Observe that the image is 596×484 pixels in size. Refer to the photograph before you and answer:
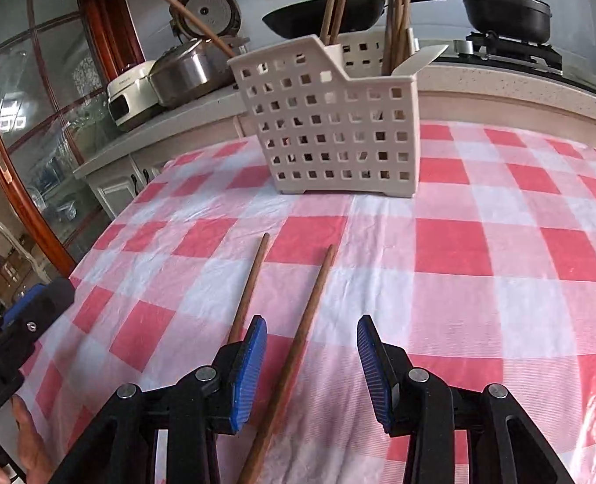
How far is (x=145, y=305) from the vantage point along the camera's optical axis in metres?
0.210

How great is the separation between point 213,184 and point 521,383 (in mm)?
382

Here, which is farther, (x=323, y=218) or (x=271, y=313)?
(x=323, y=218)

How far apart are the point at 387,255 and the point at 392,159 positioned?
81 mm

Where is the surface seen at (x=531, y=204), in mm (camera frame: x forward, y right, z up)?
(177, 210, 39)

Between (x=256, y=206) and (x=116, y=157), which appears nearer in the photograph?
(x=256, y=206)

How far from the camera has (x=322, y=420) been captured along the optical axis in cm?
11.1

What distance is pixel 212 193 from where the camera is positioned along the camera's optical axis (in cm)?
33.5

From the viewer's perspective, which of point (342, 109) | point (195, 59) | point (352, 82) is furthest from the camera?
point (195, 59)

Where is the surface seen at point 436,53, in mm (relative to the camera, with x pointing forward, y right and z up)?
(132, 91, 130)

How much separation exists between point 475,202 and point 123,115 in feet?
3.482

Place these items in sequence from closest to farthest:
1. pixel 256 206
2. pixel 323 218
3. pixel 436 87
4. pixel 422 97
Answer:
1. pixel 323 218
2. pixel 256 206
3. pixel 436 87
4. pixel 422 97

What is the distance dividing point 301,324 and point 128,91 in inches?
39.22

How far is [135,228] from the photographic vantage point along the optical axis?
33.6 cm

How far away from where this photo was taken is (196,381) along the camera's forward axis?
0.071 m

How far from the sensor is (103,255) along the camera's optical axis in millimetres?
313

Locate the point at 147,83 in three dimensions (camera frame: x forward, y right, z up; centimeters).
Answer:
(73.3, -53.7, 57.0)

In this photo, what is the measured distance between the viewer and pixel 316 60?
6.58 inches

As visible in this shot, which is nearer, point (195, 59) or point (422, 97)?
point (422, 97)

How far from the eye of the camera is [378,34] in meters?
0.190

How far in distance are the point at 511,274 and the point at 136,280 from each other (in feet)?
1.063

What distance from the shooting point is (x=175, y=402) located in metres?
0.061

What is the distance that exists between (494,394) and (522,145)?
36.2cm
